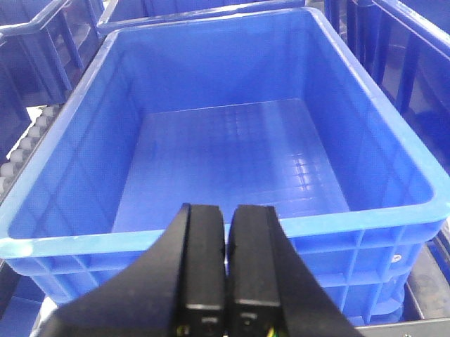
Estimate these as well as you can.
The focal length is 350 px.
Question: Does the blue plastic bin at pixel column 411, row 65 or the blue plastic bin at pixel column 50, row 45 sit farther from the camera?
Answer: The blue plastic bin at pixel column 50, row 45

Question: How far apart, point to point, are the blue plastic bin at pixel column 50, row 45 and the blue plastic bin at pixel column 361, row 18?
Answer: 58.5 cm

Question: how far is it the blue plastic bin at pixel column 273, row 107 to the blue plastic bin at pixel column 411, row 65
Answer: 21.7 cm

